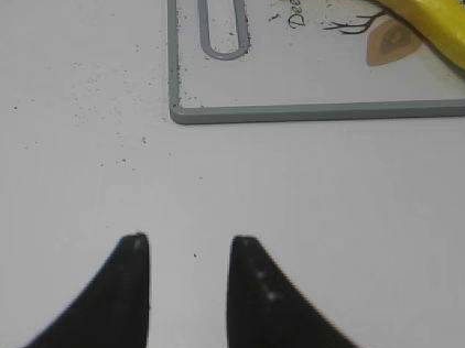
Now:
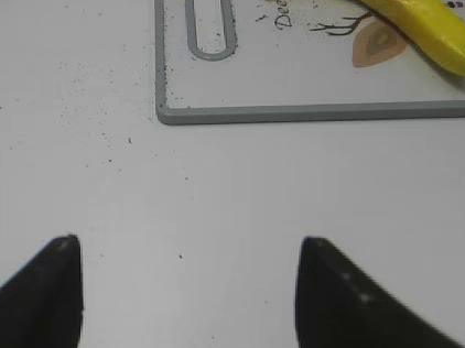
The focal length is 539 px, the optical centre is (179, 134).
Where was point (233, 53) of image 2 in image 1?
[246, 52]
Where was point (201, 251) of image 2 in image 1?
[214, 250]
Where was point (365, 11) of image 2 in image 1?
[379, 9]
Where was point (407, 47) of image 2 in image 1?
[421, 46]
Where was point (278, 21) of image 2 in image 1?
[291, 20]
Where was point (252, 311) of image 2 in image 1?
hidden
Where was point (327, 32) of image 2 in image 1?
[341, 31]
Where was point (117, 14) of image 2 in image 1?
[130, 15]
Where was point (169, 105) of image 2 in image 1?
[182, 104]
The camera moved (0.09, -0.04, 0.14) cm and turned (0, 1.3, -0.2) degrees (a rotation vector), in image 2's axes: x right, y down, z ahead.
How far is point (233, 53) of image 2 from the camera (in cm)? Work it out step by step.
Same point in image 1: (246, 52)
Lens distortion: small
With the camera's turn undone = (246, 52) rotated by (0, -1.3, 0.2) degrees = (234, 52)
Parallax in x = 234 - 233 = 1 px, too small to triangulate
Estimated depth ≈ 44.0 cm
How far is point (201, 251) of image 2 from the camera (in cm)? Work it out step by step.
Same point in image 1: (214, 250)
Lens distortion: small
With the camera's turn undone = (214, 250) rotated by (0, -1.3, 0.2) degrees = (201, 250)
Parallax in y = 250 - 251 = -1 px, too small to triangulate
Estimated depth ≈ 34.4 cm
